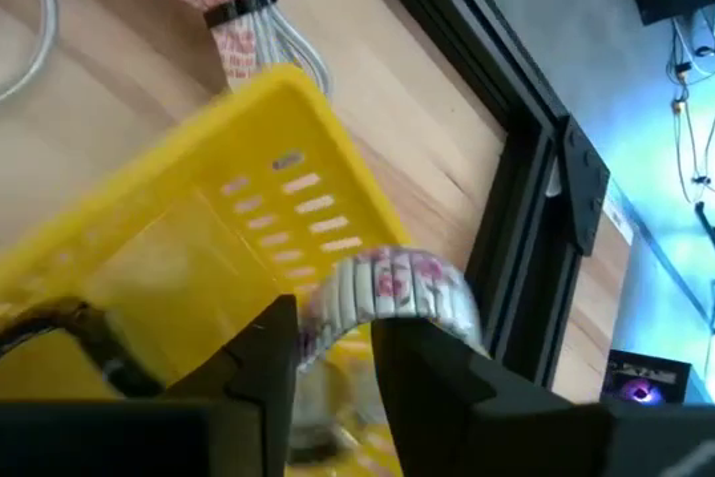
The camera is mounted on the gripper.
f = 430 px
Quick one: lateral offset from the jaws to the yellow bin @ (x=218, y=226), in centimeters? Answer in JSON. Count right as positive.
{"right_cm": -3.7}

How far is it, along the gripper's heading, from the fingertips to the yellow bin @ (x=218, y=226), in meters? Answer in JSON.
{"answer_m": 0.043}

